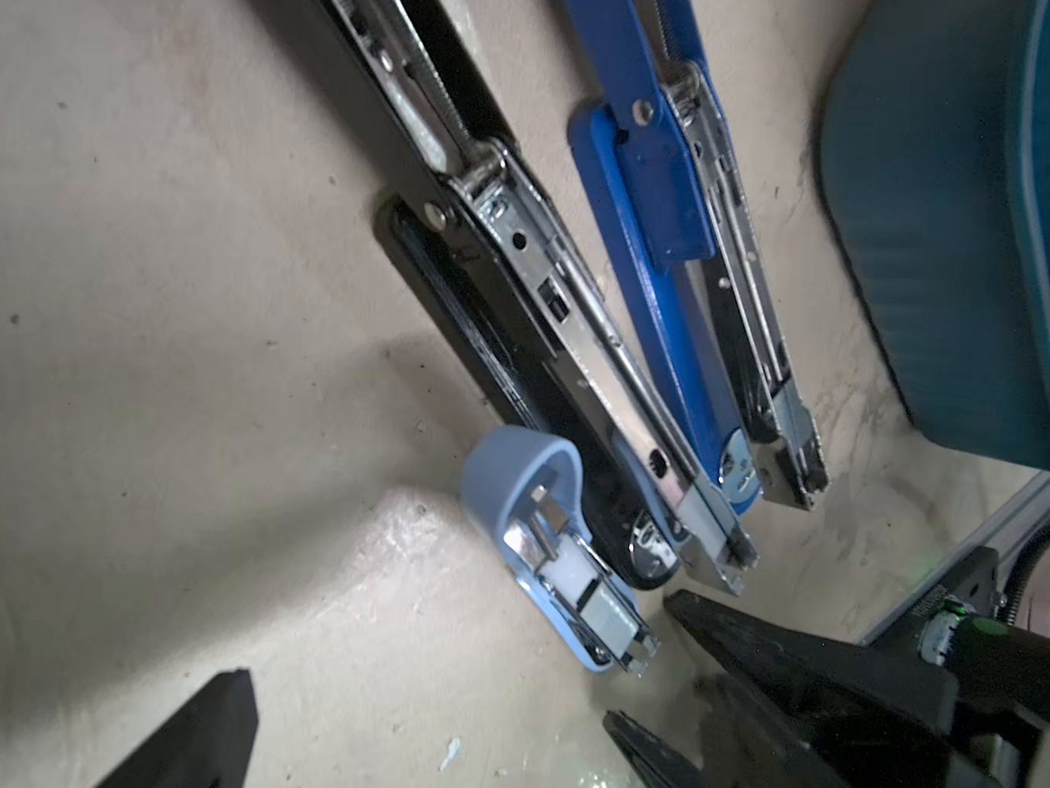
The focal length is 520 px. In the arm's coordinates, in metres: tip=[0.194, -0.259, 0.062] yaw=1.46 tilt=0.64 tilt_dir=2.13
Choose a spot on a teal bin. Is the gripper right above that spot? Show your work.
Teal bin: pixel (1000, 101)
Going straight down, the gripper lands at: (370, 598)
Error right in the picture ≈ 0.175 m
Error up in the picture ≈ 0.130 m
Picture right, in the arm's axes = (cos(yaw), sin(yaw)) = (cos(1.46), sin(1.46)) = (0.111, 0.994)
Picture up, in the arm's axes = (-sin(yaw), cos(yaw)) = (-0.994, 0.111)
Move = error right · picture right + error up · picture up = 0.175 · (0.111, 0.994) + 0.130 · (-0.994, 0.111) = (-0.110, 0.188) m
Target = tip + move = (0.194, -0.259) + (-0.110, 0.188) = (0.084, -0.071) m
Distance to move = √((-0.110)² + 0.188²) = 0.218 m
Lined up (within 0.02 m)? 0.218 ≥ 0.02, so no
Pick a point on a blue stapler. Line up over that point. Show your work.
Blue stapler: pixel (653, 150)
Going straight down, the gripper lands at: (370, 598)
Error right in the picture ≈ 0.072 m
Error up in the picture ≈ 0.112 m
Picture right, in the arm's axes = (cos(yaw), sin(yaw)) = (cos(1.46), sin(1.46)) = (0.111, 0.994)
Picture up, in the arm's axes = (-sin(yaw), cos(yaw)) = (-0.994, 0.111)
Move = error right · picture right + error up · picture up = 0.072 · (0.111, 0.994) + 0.112 · (-0.994, 0.111) = (-0.103, 0.084) m
Target = tip + move = (0.194, -0.259) + (-0.103, 0.084) = (0.091, -0.175) m
Distance to move = √((-0.103)² + 0.084²) = 0.133 m
Lined up to begin with (within 0.02 m)? 0.133 ≥ 0.02, so no
